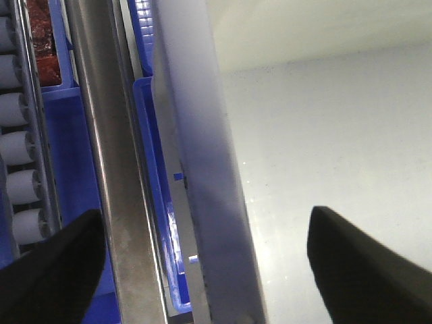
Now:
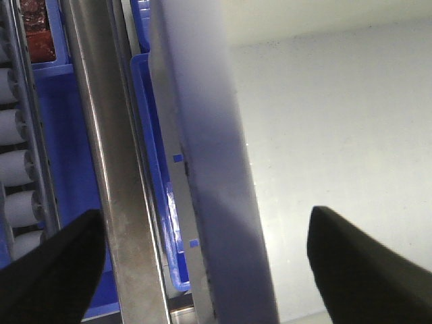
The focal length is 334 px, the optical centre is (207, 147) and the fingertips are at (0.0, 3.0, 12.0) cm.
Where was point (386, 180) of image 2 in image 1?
[379, 197]
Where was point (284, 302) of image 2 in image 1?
[282, 318]
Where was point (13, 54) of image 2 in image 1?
[25, 79]
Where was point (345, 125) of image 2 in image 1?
[338, 144]
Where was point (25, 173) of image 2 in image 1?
[33, 191]
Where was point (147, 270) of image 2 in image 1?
[148, 286]
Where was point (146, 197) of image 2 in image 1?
[148, 214]
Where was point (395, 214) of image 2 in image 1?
[388, 231]
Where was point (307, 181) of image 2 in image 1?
[303, 198]
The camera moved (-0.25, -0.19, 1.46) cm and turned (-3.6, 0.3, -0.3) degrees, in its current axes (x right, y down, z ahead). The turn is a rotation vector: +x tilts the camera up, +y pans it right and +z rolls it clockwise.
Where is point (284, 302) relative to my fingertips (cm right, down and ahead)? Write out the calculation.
In image 1: (282, 318)
Lens distortion: small
With the camera's turn undone = (282, 318) rotated by (3.6, -0.3, 0.3) degrees = (277, 293)
Shift in y = 293 - 302 = -9 px, too small to triangulate
Depth: about 29.1 cm
Right of the camera: about 6.6 cm
Down from the camera: about 13.4 cm
From the fingertips = (right, down, depth) - fingertips = (6.6, 13.4, 29.1) - (0.0, 3.0, 12.0) = (6.6, 10.4, 17.1) cm
Between the fingers? no
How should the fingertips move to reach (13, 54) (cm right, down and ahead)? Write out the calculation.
In image 1: (25, 79)
Lens distortion: small
With the camera's turn undone = (25, 79) rotated by (3.6, -0.3, 0.3) degrees = (20, 56)
Shift in x = 20 - 13 = 7 px, too small to triangulate
Depth: about 29.7 cm
Right of the camera: about -17.0 cm
Down from the camera: about -8.2 cm
From the fingertips = (right, down, depth) - fingertips = (-17.0, -8.2, 29.7) - (0.0, 3.0, 12.0) = (-17.0, -11.2, 17.7) cm
Between the fingers? no
